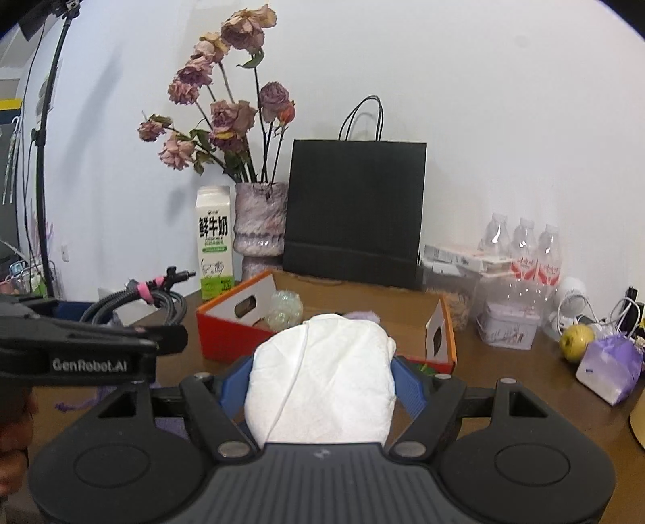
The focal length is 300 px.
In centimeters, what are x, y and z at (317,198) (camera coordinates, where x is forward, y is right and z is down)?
(53.0, -1.3, -17.0)

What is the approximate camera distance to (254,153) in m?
0.629

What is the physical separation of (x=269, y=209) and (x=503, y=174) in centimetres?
47.9

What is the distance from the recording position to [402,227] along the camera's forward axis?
486 mm

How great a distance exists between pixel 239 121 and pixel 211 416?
0.504 meters

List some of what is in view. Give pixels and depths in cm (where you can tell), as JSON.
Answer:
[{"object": "purple pouch", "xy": [608, 362]}, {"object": "yellow-green fruit", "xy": [576, 340], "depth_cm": 37.2}, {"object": "clear crinkled ball", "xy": [286, 308]}]

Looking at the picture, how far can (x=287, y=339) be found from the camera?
14.1 cm

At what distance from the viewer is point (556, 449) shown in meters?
0.044

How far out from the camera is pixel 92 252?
1001mm

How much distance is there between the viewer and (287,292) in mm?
490

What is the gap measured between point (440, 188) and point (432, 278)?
0.645 feet

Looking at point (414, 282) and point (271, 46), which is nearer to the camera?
point (414, 282)

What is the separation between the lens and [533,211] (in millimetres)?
491

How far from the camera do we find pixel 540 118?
0.421 meters

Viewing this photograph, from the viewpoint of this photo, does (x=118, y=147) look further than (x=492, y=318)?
Yes

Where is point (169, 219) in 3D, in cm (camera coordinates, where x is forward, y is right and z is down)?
(79.7, -46.3, -21.4)

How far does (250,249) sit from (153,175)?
50.9 centimetres

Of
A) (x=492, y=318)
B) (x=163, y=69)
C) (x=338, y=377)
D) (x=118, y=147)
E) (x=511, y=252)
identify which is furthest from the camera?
(x=118, y=147)
